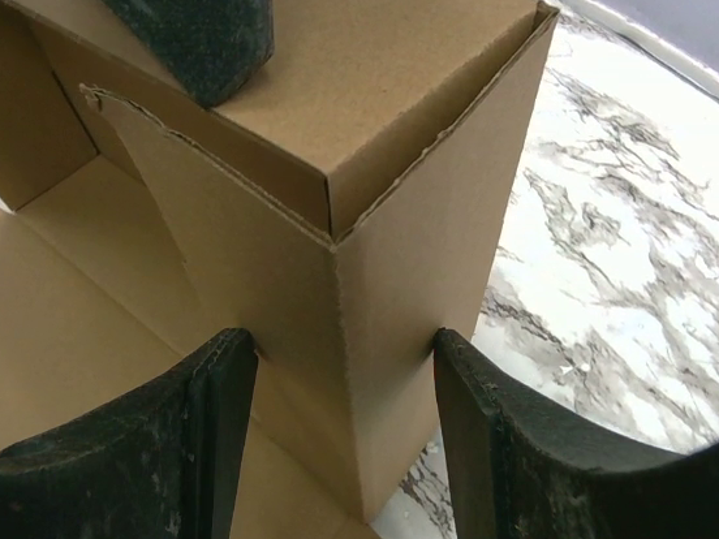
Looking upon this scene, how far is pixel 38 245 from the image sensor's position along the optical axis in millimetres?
304

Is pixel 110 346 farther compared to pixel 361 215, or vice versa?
pixel 110 346

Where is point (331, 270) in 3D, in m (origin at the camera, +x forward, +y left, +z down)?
(0.084, 0.004, 0.000)

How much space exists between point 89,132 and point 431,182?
297mm

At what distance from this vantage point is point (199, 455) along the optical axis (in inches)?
3.93

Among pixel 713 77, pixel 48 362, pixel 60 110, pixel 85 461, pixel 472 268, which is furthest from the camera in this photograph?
pixel 713 77

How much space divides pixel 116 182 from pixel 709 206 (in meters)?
0.348

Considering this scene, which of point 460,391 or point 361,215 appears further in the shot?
point 460,391

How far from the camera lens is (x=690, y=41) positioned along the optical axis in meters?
0.432

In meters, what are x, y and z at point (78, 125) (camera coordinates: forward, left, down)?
(0.321, 0.160, -0.082)

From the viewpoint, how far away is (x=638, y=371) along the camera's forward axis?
10.30 inches

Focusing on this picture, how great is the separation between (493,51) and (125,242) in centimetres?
26.2

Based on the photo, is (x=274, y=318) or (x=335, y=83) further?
(x=274, y=318)

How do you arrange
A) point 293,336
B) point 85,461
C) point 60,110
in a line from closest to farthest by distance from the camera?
point 85,461 < point 293,336 < point 60,110

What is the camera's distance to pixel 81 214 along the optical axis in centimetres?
31.8

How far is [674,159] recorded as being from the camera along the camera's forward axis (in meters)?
0.353

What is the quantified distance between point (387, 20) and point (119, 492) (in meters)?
0.079

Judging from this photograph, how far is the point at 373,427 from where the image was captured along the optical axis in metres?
0.146

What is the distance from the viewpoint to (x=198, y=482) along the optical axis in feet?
0.324

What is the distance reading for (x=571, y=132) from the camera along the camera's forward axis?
369 millimetres

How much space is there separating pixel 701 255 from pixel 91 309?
32.1 centimetres

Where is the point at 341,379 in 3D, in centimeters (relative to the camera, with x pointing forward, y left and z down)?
(11.6, 0.4, 2.2)

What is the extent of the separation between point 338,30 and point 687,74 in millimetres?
423
